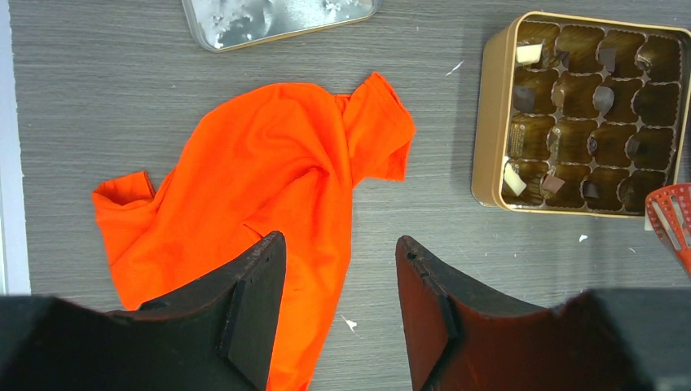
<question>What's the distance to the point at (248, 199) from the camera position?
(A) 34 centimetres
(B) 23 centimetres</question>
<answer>A</answer>
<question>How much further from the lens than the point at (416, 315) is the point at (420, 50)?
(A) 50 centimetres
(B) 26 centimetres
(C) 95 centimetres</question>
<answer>B</answer>
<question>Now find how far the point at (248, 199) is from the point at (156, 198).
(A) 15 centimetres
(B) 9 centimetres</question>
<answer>B</answer>
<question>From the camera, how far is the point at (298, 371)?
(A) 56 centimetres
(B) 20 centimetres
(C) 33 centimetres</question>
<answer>C</answer>
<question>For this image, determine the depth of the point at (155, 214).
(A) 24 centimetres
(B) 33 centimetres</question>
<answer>B</answer>
